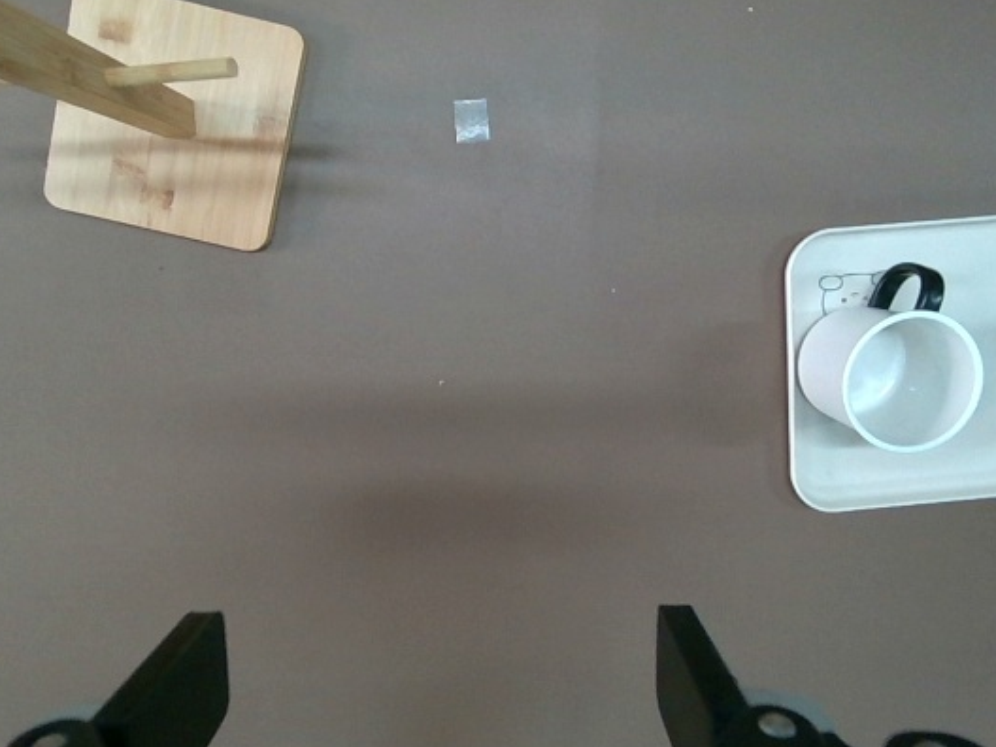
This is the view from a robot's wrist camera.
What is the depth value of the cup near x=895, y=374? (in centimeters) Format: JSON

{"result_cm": 56.5}

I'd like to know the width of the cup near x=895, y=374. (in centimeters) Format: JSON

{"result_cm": 10.3}

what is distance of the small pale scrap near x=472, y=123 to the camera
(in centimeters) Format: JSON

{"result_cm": 52.8}

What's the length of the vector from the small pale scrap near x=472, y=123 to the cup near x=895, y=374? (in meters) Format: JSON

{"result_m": 0.377}

